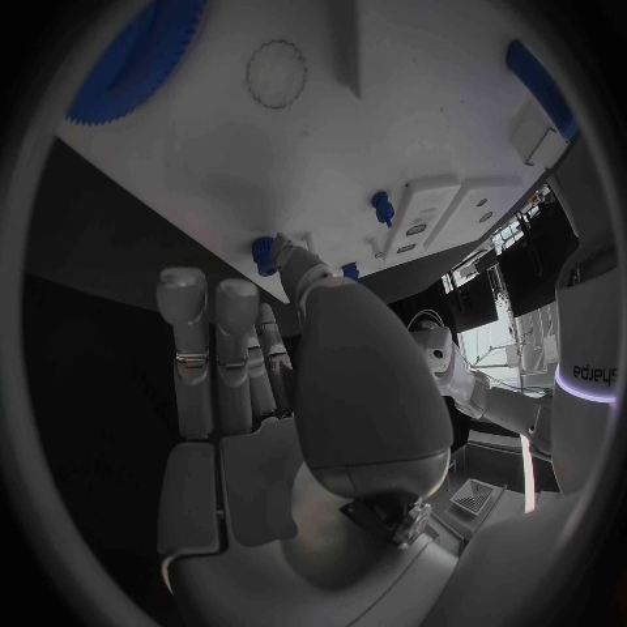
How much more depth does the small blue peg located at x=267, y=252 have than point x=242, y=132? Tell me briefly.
Estimated 0.071 m.
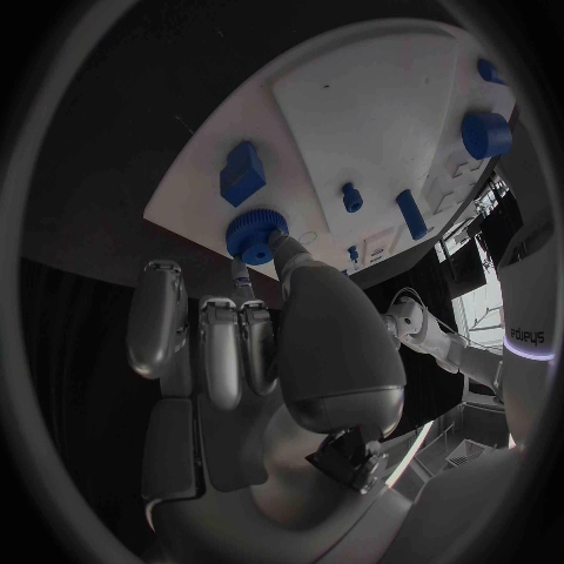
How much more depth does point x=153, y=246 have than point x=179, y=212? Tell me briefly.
Estimated 0.026 m.
